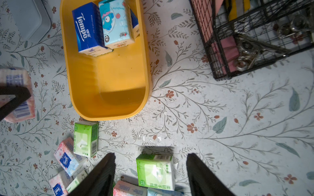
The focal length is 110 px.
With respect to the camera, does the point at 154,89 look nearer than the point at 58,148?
Yes

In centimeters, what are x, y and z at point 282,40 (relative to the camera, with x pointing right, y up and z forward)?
(20.8, 8.2, 17.6)

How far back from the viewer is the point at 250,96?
19.3 cm

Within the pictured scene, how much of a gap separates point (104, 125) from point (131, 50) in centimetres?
18.4

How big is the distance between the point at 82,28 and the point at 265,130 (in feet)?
1.214

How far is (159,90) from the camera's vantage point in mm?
237

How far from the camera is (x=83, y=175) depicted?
291mm

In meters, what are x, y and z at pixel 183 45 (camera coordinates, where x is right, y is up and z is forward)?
(0.063, 0.094, 0.219)

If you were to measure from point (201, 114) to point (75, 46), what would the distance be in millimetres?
290

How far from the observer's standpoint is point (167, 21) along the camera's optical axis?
0.739 feet

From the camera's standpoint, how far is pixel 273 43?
0.179 m

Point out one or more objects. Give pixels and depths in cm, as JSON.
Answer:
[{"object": "lime green packet", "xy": [155, 171], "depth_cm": 21.5}]

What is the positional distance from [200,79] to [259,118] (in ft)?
0.382

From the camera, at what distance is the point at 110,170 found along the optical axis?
78 mm

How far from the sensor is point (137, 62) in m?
0.243

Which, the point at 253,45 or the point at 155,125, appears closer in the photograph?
the point at 253,45

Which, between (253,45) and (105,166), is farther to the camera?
(253,45)

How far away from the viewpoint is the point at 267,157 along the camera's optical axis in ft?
0.623
